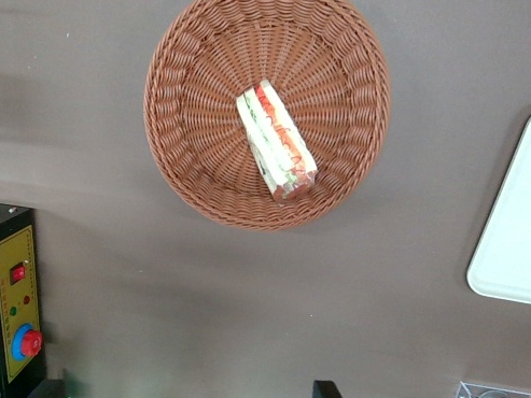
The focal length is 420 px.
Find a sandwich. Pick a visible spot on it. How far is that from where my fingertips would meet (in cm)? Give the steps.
Where the fingertips would meet: pixel (192, 386), depth ~ 16.3 cm
Sandwich: pixel (277, 140), depth ~ 47.0 cm
Ahead = object depth - fingertip depth = 47.0 - 16.3 = 30.7 cm
Right of the fingertips ~ 7.2 cm
Down from the fingertips ~ -17.9 cm
Distance = sqrt(ahead**2 + right**2 + down**2) = sqrt(30.7**2 + 7.2**2 + (-17.9)**2) = 36.3 cm
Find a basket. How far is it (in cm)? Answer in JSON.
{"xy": [200, 151], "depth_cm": 56.8}
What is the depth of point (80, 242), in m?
0.658
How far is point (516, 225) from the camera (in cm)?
55.8
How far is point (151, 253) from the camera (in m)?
0.649
